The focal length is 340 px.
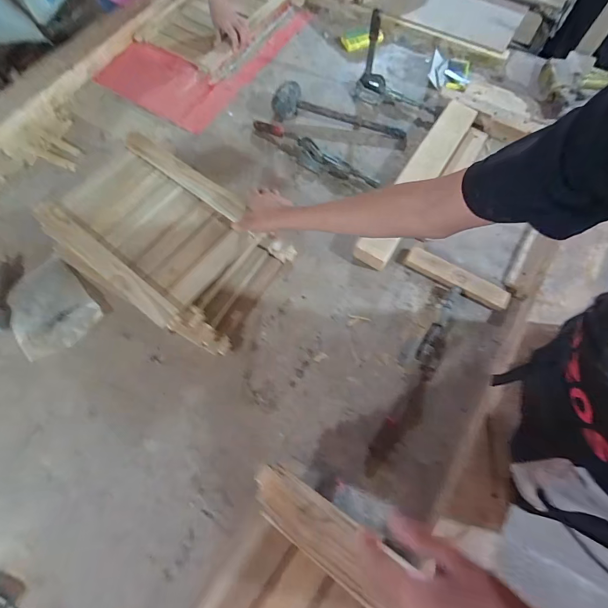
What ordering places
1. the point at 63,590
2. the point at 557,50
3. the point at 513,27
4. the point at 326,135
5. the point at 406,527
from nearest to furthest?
the point at 406,527 → the point at 63,590 → the point at 326,135 → the point at 513,27 → the point at 557,50

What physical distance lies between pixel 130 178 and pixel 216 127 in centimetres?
31.5

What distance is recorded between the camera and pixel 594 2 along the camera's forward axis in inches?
44.81

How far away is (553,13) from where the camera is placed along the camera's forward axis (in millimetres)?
1126

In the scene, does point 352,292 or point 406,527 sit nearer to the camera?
point 406,527

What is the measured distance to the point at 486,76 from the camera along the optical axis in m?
1.011

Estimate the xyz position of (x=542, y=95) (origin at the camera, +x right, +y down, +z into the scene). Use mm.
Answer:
(640, -559, 906)

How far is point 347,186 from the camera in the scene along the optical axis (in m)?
0.889

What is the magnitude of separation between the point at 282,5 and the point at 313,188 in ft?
2.638

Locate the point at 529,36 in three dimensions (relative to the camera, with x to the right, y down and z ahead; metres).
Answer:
(0.774, -0.918, 1.157)

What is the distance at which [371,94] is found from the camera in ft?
3.298

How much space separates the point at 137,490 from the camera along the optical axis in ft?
2.054

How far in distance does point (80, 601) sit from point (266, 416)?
425mm

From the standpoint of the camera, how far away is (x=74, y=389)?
2.291 feet

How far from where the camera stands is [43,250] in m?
0.806

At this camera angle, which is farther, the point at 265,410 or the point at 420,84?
the point at 420,84

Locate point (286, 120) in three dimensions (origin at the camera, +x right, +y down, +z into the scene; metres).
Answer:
(-0.050, -0.539, 0.991)

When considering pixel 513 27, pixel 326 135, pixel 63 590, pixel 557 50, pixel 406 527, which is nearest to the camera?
pixel 406 527

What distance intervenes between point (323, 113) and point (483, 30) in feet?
2.083

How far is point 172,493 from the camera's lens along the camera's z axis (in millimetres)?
631

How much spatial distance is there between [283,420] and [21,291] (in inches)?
25.81

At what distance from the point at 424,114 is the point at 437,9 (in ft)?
1.355
